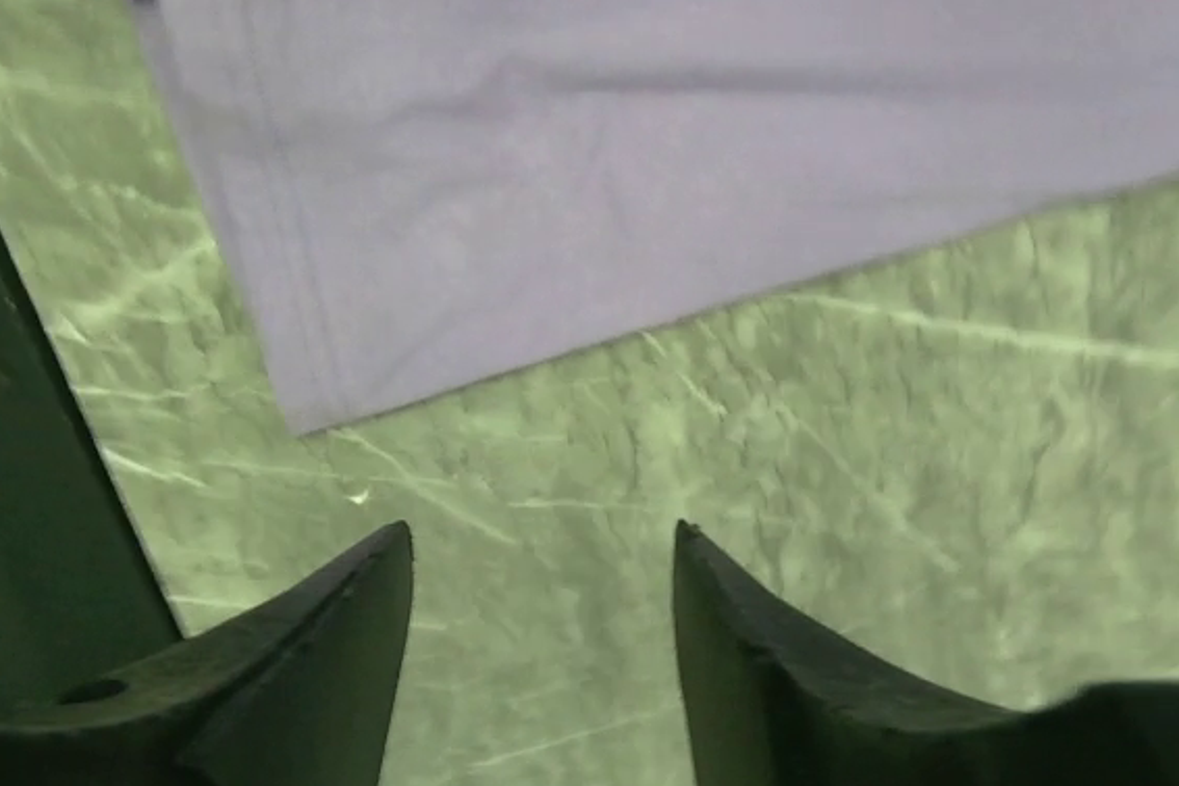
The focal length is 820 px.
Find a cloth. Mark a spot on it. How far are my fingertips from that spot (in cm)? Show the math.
Where the fingertips would meet: pixel (538, 545), depth ≈ 14.9 cm
Cloth: pixel (479, 165), depth ≈ 23.5 cm
Forward = object depth - fingertip depth = 23.5 - 14.9 = 8.6 cm
Right of the fingertips ≈ -2.0 cm
Down from the fingertips ≈ -9.8 cm
Distance = sqrt(forward^2 + right^2 + down^2) = sqrt(8.6^2 + (-2.0)^2 + (-9.8)^2) = 13.2 cm
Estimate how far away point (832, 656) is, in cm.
8.8
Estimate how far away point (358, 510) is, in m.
0.267
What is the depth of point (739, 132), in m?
0.236
